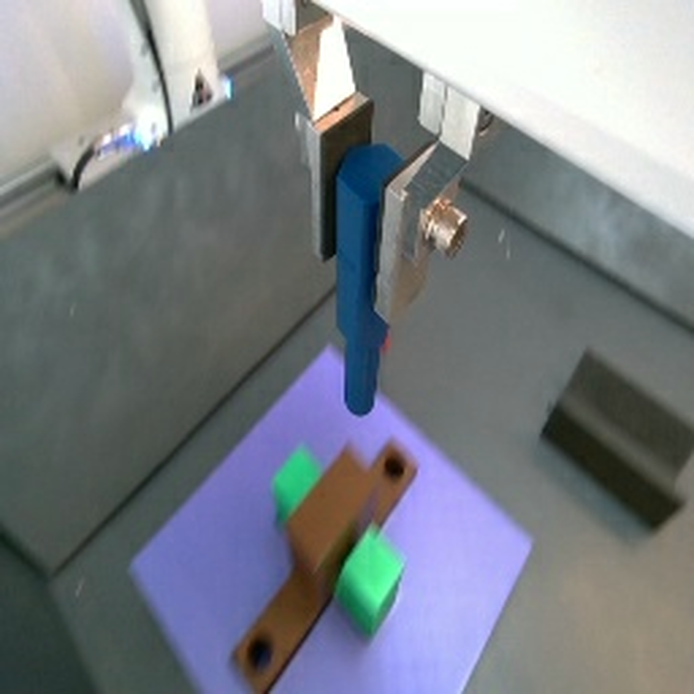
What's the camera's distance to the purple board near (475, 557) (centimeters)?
33.7
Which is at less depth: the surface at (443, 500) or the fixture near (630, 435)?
surface at (443, 500)
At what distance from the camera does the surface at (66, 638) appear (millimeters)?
349
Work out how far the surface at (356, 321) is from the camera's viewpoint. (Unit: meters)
0.163
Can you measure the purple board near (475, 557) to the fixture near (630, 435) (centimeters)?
22.9
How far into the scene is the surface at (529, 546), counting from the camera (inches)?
13.4
